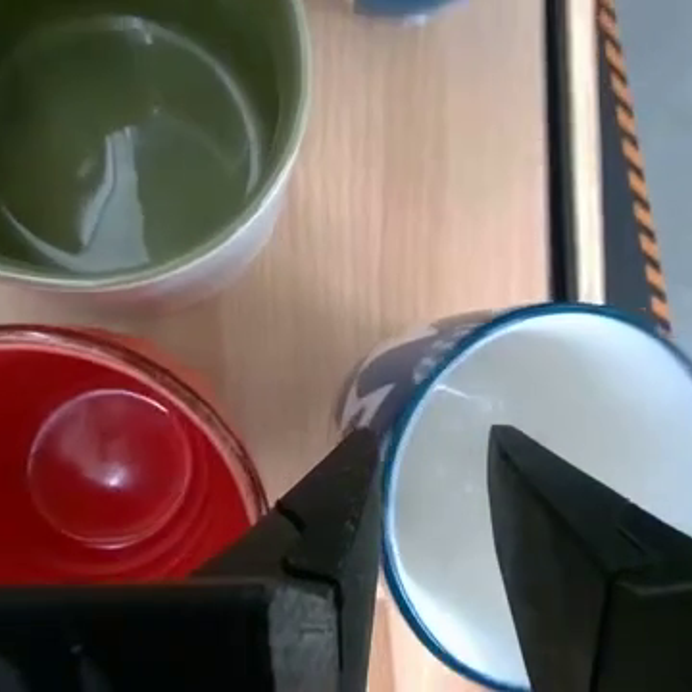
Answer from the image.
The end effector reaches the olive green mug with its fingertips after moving 11.7 centimetres left, 5.0 centimetres up and 12.5 centimetres forward.
